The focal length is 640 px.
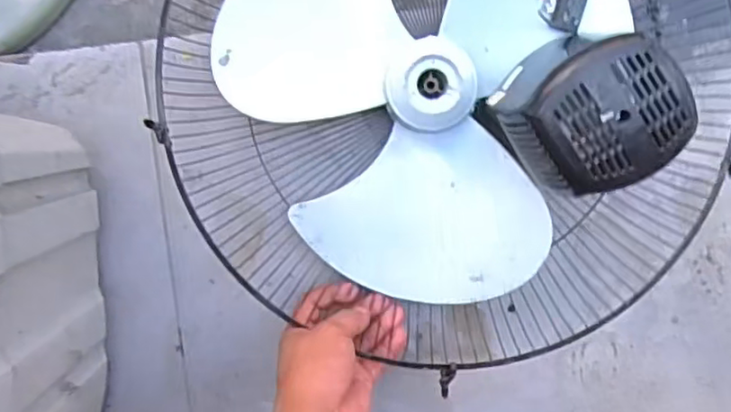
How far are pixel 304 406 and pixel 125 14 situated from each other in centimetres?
54.5

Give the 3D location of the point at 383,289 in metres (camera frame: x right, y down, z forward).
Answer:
(0.016, 0.076, 0.590)

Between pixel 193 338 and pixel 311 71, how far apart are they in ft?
0.92

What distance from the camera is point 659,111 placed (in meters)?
0.44

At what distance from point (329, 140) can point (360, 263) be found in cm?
11.9

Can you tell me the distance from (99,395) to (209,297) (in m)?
0.13

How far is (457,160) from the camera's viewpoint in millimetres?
569

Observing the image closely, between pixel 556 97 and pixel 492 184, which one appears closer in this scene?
pixel 556 97

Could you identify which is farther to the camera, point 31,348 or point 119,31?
point 119,31

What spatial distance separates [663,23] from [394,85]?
0.882 ft

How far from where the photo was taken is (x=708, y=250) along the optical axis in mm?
617

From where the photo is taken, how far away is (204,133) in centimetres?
60.3

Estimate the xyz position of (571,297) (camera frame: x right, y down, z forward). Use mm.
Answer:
(185, 81, 581)

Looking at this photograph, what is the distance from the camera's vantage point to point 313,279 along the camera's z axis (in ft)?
1.92

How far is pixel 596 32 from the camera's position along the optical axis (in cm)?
55.9

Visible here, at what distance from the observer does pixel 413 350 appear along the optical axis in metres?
0.56

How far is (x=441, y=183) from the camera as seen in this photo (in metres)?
0.58

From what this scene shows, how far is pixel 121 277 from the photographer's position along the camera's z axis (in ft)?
2.01

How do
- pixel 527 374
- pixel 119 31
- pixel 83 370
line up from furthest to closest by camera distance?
pixel 119 31 → pixel 527 374 → pixel 83 370

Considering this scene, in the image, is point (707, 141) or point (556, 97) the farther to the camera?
point (707, 141)

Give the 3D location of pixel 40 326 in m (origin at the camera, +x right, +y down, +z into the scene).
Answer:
(-0.238, 0.087, 0.472)

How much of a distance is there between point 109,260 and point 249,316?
0.469 ft

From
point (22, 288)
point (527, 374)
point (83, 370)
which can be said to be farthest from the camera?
point (527, 374)
